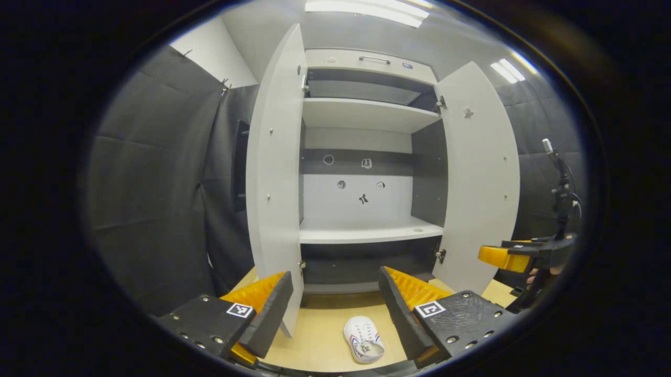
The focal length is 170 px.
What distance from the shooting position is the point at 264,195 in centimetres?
20.1

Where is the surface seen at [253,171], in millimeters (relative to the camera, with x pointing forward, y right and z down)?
(175, -94, -24)

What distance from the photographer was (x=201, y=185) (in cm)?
78.4

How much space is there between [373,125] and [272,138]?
0.514 meters

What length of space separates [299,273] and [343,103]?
0.579 m

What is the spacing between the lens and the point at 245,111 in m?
0.860

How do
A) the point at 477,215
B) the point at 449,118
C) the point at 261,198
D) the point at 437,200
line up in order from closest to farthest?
the point at 261,198 → the point at 477,215 → the point at 449,118 → the point at 437,200

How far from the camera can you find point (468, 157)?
355 millimetres

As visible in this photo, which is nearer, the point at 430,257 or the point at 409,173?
the point at 430,257

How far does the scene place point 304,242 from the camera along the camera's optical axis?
409 mm

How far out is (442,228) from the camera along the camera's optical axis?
18.16 inches

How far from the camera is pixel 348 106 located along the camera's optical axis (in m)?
0.475

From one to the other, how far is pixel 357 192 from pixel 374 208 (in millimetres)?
104

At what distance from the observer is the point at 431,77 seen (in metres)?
0.413

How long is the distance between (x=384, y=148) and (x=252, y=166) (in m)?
0.598

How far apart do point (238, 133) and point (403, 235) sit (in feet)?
1.512

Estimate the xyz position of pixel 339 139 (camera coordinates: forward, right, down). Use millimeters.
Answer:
(658, 17, -235)

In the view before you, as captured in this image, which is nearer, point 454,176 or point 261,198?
point 261,198

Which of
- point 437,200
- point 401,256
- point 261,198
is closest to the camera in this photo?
point 261,198

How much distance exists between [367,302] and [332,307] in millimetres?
122

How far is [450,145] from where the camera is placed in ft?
1.418

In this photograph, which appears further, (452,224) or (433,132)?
(433,132)

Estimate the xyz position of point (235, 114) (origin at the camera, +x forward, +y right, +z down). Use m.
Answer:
(0.849, -0.661, -0.560)
